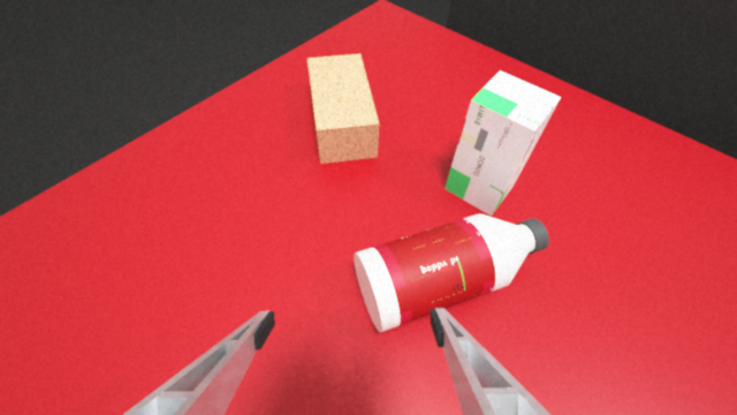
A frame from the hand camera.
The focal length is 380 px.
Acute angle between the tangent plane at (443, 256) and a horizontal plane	9°
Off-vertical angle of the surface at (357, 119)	89°
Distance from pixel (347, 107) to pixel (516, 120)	18.2 centimetres
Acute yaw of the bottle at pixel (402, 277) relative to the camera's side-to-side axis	20°
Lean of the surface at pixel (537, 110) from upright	90°
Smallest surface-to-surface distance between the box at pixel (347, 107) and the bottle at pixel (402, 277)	13.0 centimetres
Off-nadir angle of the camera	35°
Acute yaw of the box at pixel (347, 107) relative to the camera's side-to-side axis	80°
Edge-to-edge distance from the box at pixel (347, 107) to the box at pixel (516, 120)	8.6 centimetres
